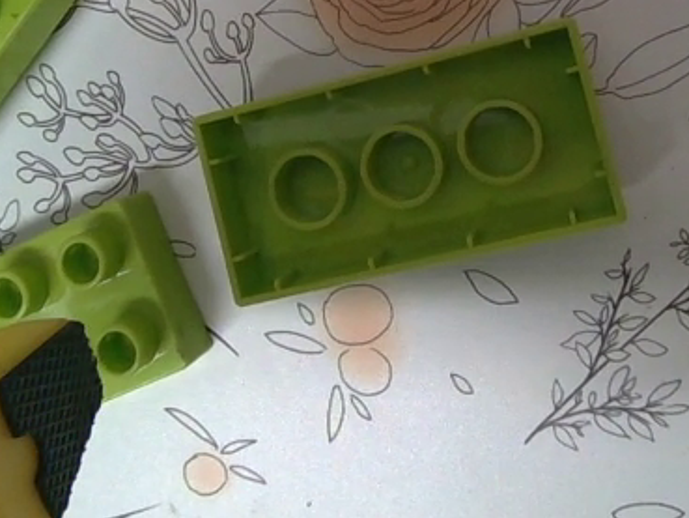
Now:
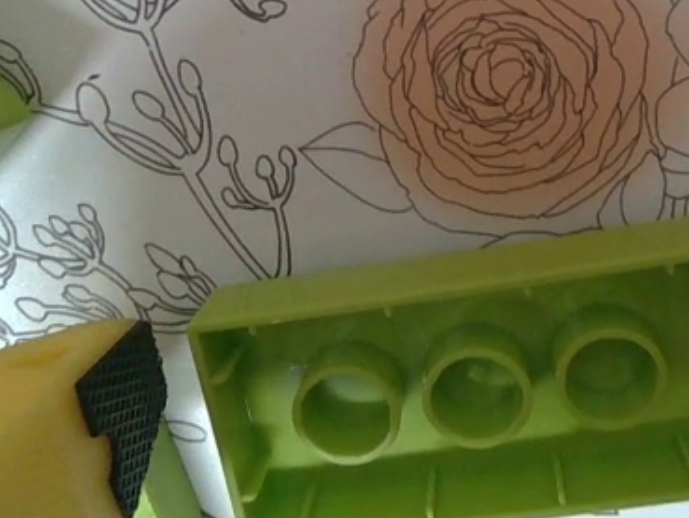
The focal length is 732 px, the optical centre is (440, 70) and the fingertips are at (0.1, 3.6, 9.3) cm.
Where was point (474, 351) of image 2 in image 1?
[396, 127]
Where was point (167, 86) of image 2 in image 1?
out of view
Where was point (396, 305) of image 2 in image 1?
[334, 88]
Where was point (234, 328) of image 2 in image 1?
[223, 118]
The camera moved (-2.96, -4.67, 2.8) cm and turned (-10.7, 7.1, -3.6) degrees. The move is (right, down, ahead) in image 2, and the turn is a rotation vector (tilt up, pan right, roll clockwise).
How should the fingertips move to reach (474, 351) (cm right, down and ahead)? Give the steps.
Same point in image 1: (396, 127)
Lens distortion: small
With the camera's turn undone = (396, 127) rotated by (10.7, -7.1, 3.6) degrees = (304, -16)
Disparity in y = -16 − 351 = -367 px
Pixels from centre = -16 − 70 = -86 px
Depth = (focal length × move down − pixels from centre × move ahead) ÷ disparity = (732 × (-4.67) − (-86) × 2.8) ÷ (-367) = (-3418.44 − (-240.8)) ÷ (-367) = -3177.64 ÷ (-367) = 8.7 cm
Right of the camera = (x − centre x) × depth ÷ focal length = (474 − 440) × 8.7 ÷ 732 = 0.4 cm
Down from the camera = (y − centre y) × depth ÷ focal length = (351 − 70) × 8.7 ÷ 732 = 3.3 cm
Offset = (right, down, depth) − fingertips = (0.4, 3.3, 8.7) − (0.1, 3.6, 9.3) = (0.3, -0.3, -0.6) cm
Would closing now pinch that exact spot? yes
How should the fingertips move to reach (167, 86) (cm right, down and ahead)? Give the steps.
Same point in image 1: out of view, so can't triangulate
Estimated depth ≈ 9.4 cm
Right of the camera = (x − centre x) × depth ÷ focal length = (167 − 440) × 9.4 ÷ 732 = -3.5 cm
Down from the camera = (y − centre y) × depth ÷ focal length = (86 − 70) × 9.4 ÷ 732 = 0.2 cm
Offset = (right, down, depth) − fingertips = (-3.5, 0.2, 9.4) − (0.1, 3.6, 9.3) = (-3.6, -3.4, 0.1) cm
Would closing now pinch that exact spot? no
